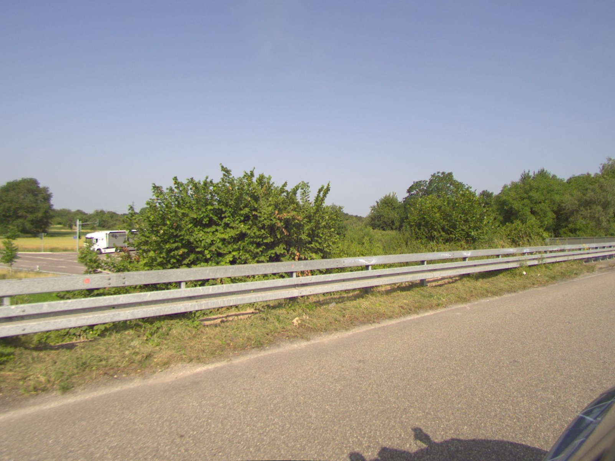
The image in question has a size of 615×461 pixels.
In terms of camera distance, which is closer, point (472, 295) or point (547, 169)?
point (472, 295)

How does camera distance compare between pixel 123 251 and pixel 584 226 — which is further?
pixel 584 226

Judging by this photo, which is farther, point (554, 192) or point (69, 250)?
point (69, 250)

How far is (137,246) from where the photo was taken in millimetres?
10011

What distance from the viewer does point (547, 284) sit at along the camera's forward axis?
1092 centimetres

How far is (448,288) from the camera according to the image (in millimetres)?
9059

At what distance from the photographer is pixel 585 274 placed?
1349cm

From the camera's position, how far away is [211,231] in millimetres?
10858

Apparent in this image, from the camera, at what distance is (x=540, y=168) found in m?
62.5

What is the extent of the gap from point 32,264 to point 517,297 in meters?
65.0

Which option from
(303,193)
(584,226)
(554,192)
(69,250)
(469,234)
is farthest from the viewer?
(69,250)

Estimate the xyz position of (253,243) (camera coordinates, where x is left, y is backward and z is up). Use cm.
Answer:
(140, -965, -31)

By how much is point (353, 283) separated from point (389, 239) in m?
11.6

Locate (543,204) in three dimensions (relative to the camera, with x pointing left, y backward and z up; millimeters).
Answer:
(-32191, -54493, 3456)

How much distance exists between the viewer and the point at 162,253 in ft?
29.1

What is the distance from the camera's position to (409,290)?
8.68 meters

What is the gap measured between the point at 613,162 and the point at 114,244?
235 ft

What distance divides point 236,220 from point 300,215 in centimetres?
202

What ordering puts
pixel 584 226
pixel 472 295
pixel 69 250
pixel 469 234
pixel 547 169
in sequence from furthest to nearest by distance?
pixel 69 250 > pixel 547 169 > pixel 584 226 > pixel 469 234 > pixel 472 295

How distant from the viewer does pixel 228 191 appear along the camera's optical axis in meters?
9.74

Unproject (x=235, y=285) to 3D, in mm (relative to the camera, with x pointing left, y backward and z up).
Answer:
(1833, -9538, -1324)

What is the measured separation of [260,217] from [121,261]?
365cm

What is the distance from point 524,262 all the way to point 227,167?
9257 mm
